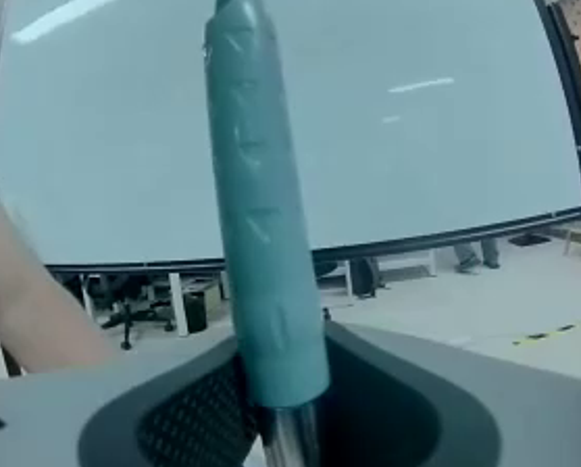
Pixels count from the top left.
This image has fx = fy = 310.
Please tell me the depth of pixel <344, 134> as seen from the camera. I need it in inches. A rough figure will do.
About 16 inches.
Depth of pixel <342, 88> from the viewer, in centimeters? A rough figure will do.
About 40 centimeters.
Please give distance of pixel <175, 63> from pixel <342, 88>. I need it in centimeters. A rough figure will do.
About 27 centimeters.
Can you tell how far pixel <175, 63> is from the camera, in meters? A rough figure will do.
About 0.44 meters.
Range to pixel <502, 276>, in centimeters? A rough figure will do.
About 239 centimeters.
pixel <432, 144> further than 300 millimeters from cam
Yes.
